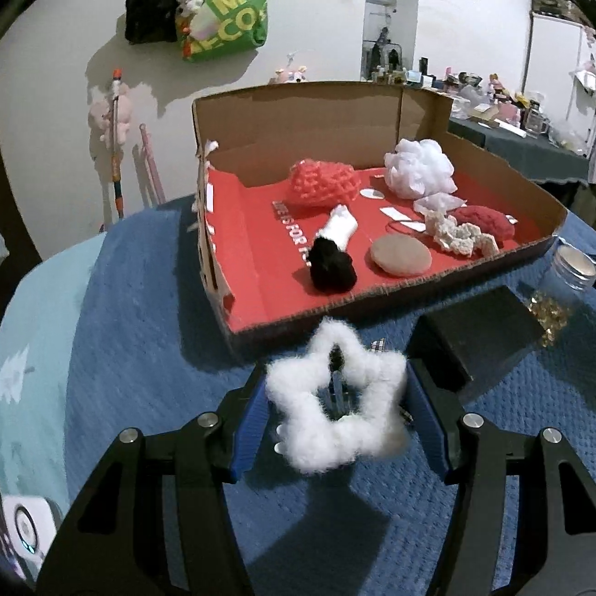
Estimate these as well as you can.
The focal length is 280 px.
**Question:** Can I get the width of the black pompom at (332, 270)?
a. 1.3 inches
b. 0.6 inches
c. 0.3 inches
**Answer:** a.

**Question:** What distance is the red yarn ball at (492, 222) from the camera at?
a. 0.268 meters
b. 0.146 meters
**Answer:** a.

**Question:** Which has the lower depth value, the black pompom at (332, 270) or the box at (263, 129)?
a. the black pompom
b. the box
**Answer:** a.

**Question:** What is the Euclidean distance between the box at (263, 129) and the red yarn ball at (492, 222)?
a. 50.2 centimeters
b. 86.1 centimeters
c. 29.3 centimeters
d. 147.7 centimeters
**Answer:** c.

